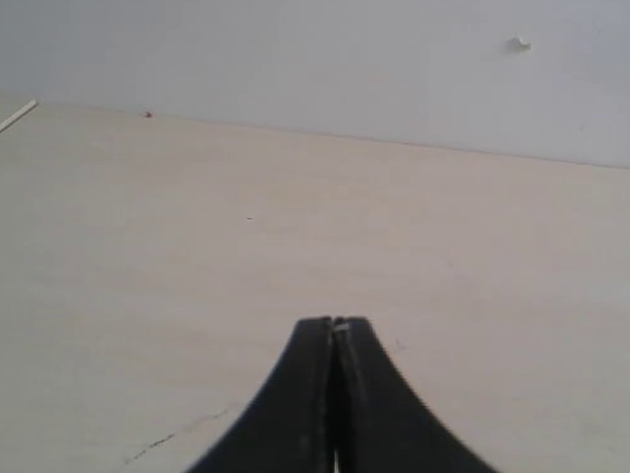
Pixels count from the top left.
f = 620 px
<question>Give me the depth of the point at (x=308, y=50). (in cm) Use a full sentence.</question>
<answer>The camera's distance to the point at (x=308, y=50) comes out to 63.7 cm.</answer>
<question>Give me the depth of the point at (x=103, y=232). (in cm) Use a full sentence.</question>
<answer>The camera's distance to the point at (x=103, y=232) comes out to 50.0 cm.</answer>
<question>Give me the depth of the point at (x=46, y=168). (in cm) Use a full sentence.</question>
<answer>The camera's distance to the point at (x=46, y=168) comes out to 58.3 cm.</answer>
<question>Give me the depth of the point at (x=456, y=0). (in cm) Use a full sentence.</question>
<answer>The camera's distance to the point at (x=456, y=0) comes out to 59.4 cm.</answer>
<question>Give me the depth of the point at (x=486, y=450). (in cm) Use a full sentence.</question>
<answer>The camera's distance to the point at (x=486, y=450) comes out to 34.9 cm.</answer>
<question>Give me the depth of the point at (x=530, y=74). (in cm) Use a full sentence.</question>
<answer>The camera's distance to the point at (x=530, y=74) comes out to 63.1 cm.</answer>
